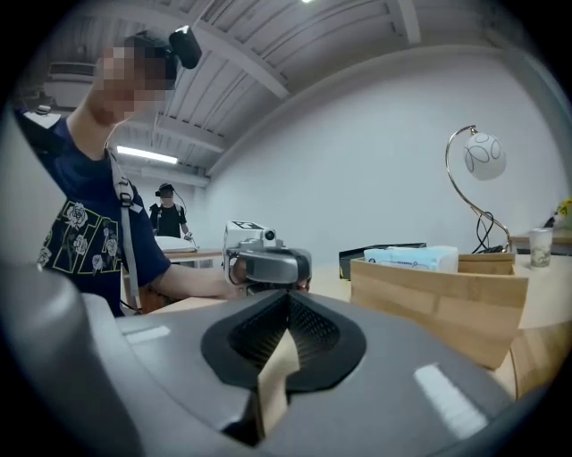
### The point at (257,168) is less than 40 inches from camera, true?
No

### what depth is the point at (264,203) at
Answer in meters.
1.532 meters

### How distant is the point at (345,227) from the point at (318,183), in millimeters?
444 millimeters

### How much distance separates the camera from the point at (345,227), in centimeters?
99.6 centimeters

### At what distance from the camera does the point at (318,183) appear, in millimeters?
1134 millimeters

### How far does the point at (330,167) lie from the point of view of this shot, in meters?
1.065 meters

